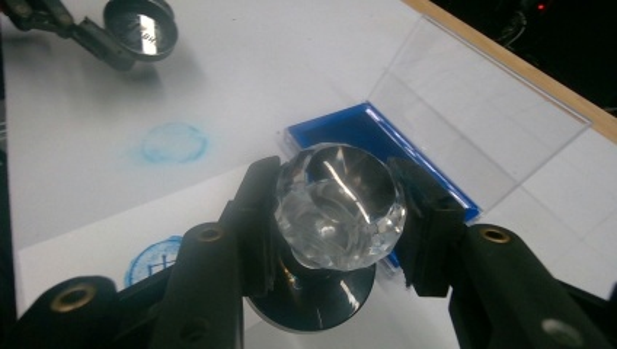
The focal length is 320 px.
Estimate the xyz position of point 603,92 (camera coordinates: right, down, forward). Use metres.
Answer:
(1.318, -0.366, 1.404)

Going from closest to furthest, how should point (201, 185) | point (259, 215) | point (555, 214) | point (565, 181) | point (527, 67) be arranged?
point (259, 215)
point (201, 185)
point (555, 214)
point (565, 181)
point (527, 67)

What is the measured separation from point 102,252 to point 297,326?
0.480 feet

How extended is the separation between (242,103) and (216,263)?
0.798ft

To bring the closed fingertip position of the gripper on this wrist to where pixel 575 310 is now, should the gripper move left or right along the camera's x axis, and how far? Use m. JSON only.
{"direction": "right", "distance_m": 0.034}

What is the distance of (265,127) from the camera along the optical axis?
0.273 m

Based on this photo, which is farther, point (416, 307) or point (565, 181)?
point (565, 181)

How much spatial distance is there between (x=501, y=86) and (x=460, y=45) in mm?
42

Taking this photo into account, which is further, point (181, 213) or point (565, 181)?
point (565, 181)

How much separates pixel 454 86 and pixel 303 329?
8.25 inches

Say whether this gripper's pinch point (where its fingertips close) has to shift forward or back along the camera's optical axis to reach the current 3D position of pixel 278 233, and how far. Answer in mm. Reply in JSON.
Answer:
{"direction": "back", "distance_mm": 24}

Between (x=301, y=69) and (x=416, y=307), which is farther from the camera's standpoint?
(x=301, y=69)

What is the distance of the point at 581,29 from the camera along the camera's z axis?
1466mm

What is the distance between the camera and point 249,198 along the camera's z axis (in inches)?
3.22

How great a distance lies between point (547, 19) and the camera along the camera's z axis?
1.610m

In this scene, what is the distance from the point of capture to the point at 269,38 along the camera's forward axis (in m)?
0.364

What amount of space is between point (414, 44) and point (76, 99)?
283 millimetres

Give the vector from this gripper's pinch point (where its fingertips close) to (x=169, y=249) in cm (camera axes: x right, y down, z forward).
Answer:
(-9.4, 4.0, 8.2)

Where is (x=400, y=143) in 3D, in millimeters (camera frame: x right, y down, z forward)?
(76, -25, 259)

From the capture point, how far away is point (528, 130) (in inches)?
8.03

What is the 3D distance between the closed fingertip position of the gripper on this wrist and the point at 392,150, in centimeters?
15.5

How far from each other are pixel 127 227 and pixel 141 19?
0.168 m

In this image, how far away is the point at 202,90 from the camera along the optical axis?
0.958 ft

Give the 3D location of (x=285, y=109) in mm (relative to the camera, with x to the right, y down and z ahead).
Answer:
(-20, -59, 291)

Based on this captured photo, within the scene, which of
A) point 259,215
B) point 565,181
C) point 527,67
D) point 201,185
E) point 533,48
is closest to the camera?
point 259,215

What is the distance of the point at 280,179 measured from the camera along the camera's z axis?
0.304 ft

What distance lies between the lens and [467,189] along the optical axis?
244mm
